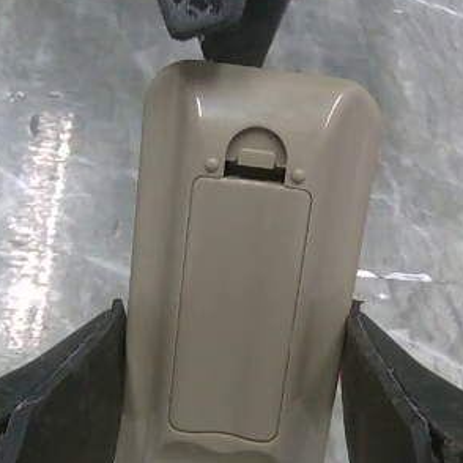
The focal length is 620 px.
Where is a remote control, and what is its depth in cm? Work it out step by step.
Pixel: (243, 350)
Endpoints: (128, 327), (339, 356)
Span in the image = √((339 − 128)² + (356 − 327)²) = 213 px
True span ≈ 4.6 cm
Distance = focal length × true span ÷ span in the image = 620 × 4.6 ÷ 213 = 13.4 cm
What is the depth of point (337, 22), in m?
0.273
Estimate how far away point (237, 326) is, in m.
0.128
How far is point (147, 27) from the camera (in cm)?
25.8
